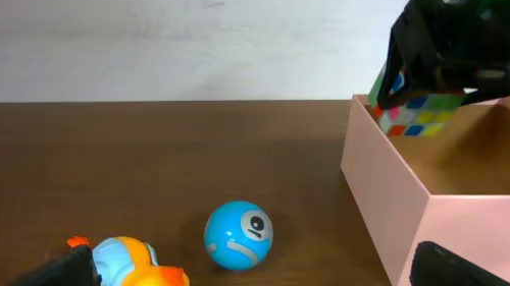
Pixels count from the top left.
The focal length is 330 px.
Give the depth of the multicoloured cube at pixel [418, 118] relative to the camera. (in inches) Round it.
13
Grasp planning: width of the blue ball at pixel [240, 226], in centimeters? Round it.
5
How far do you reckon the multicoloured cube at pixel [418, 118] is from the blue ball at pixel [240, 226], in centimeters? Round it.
20
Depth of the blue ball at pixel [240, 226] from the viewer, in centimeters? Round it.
26
